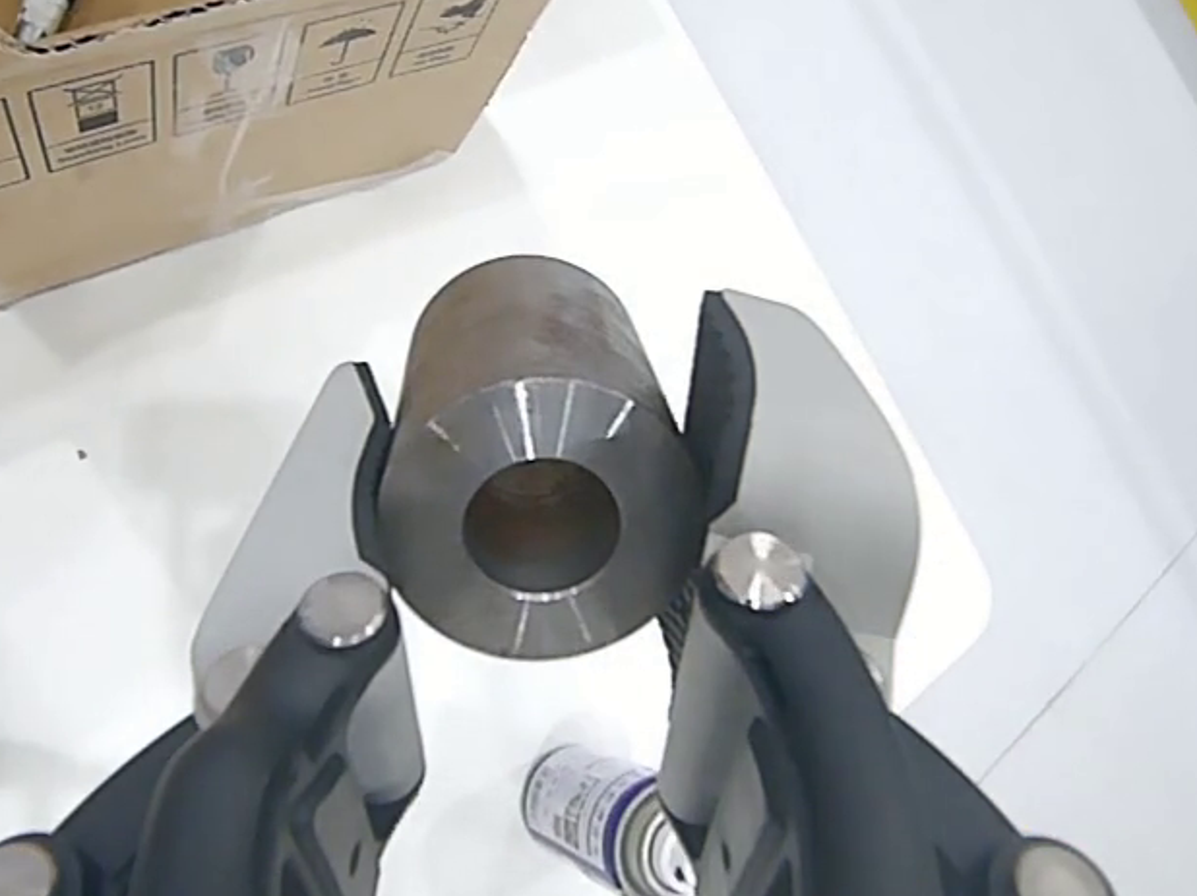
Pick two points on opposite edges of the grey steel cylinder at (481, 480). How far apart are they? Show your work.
True size ≈ 3.4 cm
Edge pixels: (380, 524), (665, 402)
Apparent size = √((665 − 380)² + (524 − 402)²) = 310 px
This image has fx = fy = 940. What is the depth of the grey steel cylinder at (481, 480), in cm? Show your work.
Depth = focal length × true size / apparent size = 940 × 3.4 / 310 = 10.3 cm
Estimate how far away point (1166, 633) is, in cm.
140.8
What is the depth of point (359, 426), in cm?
11.0
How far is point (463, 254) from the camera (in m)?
0.439
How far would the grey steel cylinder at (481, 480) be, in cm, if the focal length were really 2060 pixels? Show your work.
Depth = focal length × true size / apparent size = 2060 × 3.4 / 310 = 22.6 cm
